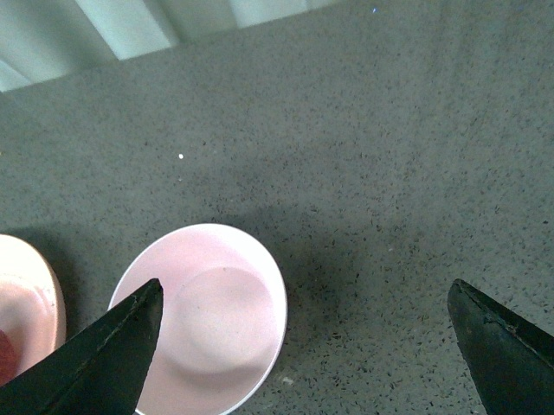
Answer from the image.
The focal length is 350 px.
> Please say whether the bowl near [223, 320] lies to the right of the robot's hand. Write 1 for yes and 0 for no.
0
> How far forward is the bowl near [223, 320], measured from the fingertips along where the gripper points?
99 mm more.
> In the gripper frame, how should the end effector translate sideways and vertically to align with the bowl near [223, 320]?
Move the gripper 47 mm to the left and 121 mm down.
